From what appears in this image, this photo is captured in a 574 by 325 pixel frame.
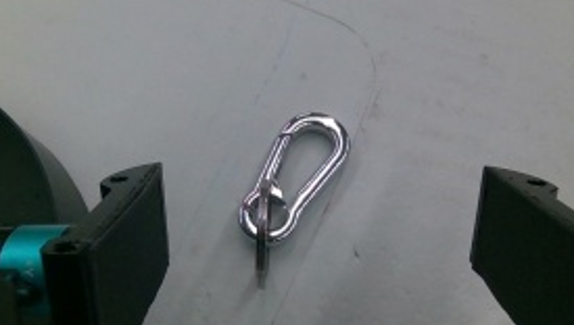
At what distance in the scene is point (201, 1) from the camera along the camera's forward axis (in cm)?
17.5

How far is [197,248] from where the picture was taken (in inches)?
5.36

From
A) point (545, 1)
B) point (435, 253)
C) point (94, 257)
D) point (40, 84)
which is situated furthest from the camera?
point (545, 1)

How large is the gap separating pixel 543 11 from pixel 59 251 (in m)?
0.188

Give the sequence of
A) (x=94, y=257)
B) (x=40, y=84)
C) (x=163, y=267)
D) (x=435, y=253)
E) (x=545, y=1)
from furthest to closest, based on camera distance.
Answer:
(x=545, y=1), (x=40, y=84), (x=435, y=253), (x=163, y=267), (x=94, y=257)

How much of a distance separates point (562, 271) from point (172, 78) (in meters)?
0.131

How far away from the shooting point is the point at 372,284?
0.437ft

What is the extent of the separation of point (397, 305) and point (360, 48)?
0.091 meters

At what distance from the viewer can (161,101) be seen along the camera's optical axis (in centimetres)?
15.6

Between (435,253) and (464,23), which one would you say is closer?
(435,253)

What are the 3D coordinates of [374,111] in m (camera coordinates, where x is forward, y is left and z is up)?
(0.157, -0.030, 0.018)

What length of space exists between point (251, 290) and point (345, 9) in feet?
0.364

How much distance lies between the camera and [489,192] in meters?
0.095

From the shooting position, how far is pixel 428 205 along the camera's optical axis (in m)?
0.144

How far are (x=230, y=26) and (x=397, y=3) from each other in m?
0.065

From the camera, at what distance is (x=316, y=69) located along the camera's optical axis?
0.536 ft

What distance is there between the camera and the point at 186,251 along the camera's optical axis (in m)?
0.136

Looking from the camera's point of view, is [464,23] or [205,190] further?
[464,23]

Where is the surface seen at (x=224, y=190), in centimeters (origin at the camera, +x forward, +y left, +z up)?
(14.4, 2.0, -0.9)

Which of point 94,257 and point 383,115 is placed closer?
point 94,257

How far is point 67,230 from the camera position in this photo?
0.073m

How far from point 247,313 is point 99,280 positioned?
0.230 ft

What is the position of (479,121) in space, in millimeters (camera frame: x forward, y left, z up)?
(156, -66, 14)
